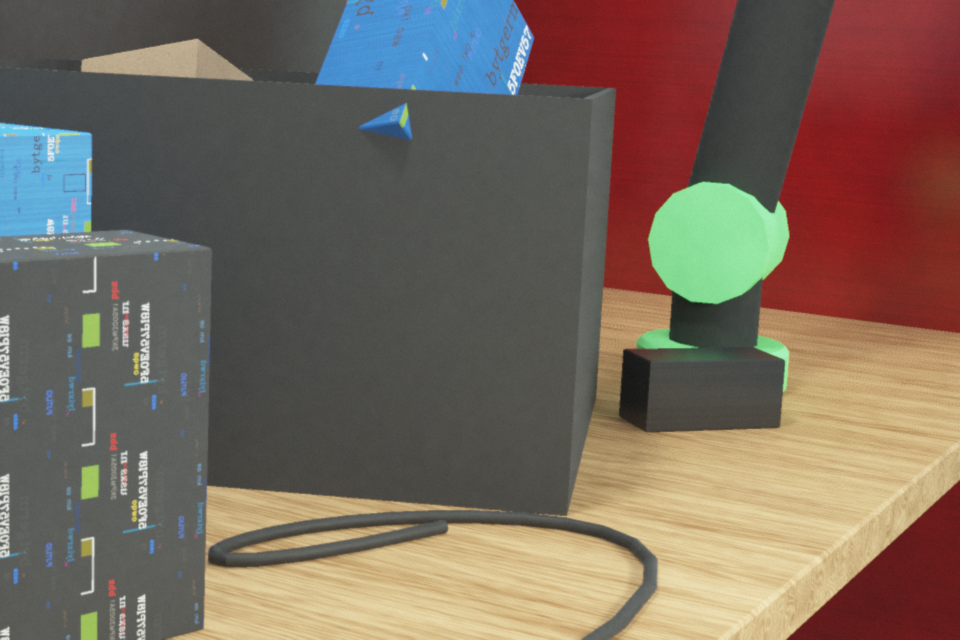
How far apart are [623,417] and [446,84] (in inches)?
12.18

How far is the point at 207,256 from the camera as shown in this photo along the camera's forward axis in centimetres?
62.0

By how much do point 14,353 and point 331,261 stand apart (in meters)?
0.277

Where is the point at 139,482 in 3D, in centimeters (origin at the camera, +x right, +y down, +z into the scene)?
(-13.3, 6.4, 61.4)

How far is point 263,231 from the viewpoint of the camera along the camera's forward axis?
82.8cm

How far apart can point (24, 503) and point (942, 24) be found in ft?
3.656

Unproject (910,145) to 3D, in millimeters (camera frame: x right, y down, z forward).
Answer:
(408, -165, 1483)

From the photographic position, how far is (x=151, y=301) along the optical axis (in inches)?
23.80

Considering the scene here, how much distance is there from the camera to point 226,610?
2.201 ft

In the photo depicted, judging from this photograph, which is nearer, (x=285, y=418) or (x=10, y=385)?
(x=10, y=385)

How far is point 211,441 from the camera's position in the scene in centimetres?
85.0

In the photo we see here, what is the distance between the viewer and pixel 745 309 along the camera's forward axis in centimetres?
114.5

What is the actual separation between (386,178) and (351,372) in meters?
0.105

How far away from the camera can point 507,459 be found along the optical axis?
0.831 metres

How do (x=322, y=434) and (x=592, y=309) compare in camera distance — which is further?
(x=592, y=309)

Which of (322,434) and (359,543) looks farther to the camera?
(322,434)

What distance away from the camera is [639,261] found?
1637mm
